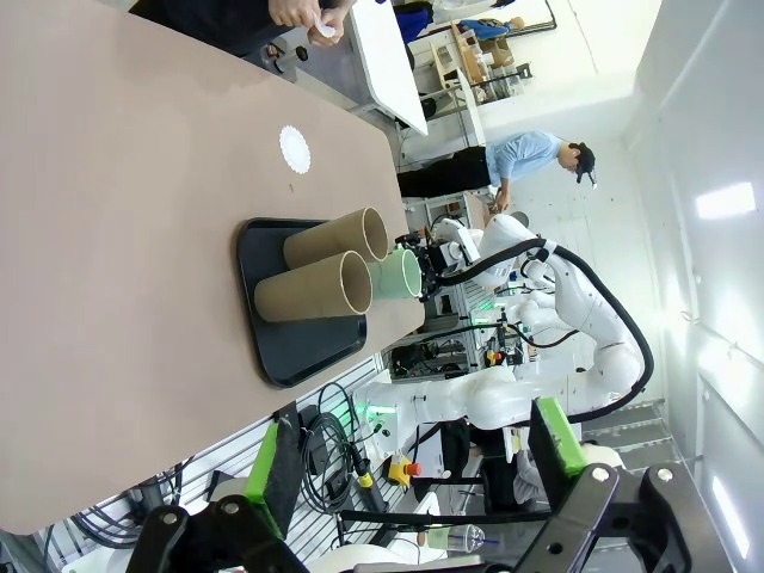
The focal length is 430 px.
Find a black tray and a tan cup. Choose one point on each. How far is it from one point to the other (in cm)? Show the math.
Black tray: pixel (301, 349), depth ≈ 69.8 cm
Tan cup: pixel (330, 287), depth ≈ 54.9 cm
Gap across the image ≈ 12.2 cm
Depth gap = 69.8 − 54.9 = 14.9 cm
Distance = √(gap across the image² + depth gap²) = √(12.2² + 14.9²) = 19.3 cm
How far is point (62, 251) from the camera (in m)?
0.35
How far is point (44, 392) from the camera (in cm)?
30.7
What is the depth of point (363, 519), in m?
0.79
